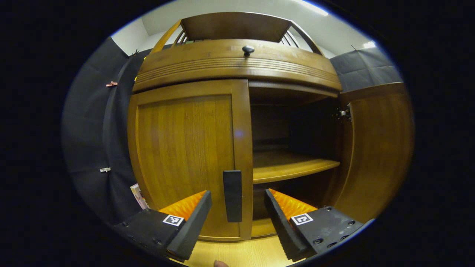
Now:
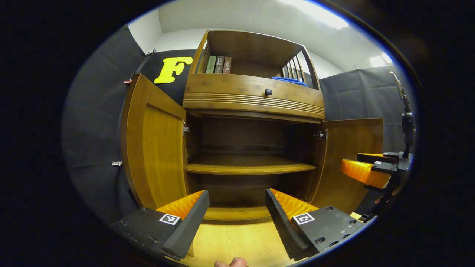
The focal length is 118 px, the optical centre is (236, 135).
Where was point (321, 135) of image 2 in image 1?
[343, 113]
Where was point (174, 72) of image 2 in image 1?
hidden
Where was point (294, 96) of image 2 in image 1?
[291, 57]
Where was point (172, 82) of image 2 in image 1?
hidden
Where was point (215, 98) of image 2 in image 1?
[169, 71]
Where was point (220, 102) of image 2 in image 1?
[176, 73]
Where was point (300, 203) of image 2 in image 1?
on the gripper
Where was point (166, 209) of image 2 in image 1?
on the gripper
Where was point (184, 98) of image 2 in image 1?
[137, 80]
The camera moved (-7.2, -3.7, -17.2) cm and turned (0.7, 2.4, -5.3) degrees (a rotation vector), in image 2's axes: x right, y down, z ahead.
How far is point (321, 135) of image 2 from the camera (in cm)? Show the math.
In image 1: (343, 113)
Lens distortion: too large to triangulate
Depth by eye ≈ 40.2 cm
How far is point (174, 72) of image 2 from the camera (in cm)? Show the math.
In image 1: hidden, so can't triangulate
Depth by eye ≈ 71.4 cm
